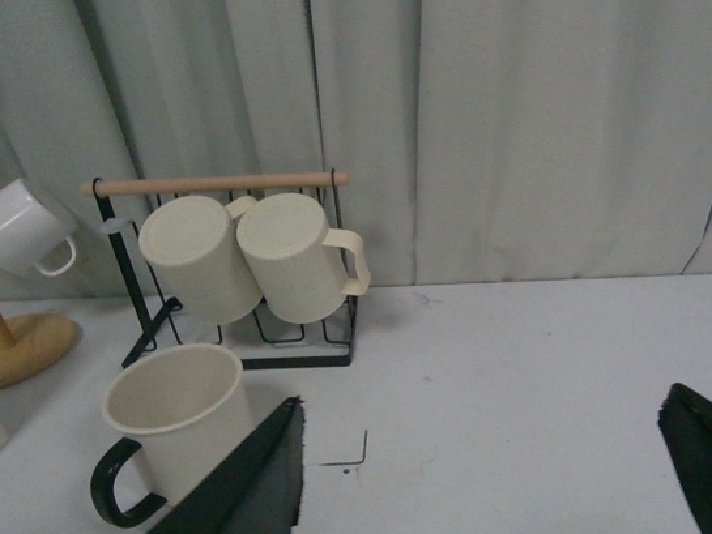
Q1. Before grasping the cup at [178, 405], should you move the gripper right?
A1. no

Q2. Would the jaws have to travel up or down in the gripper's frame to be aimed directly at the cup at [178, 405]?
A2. Shift down.

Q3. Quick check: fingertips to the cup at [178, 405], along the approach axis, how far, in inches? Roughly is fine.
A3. Looks like 9 in.

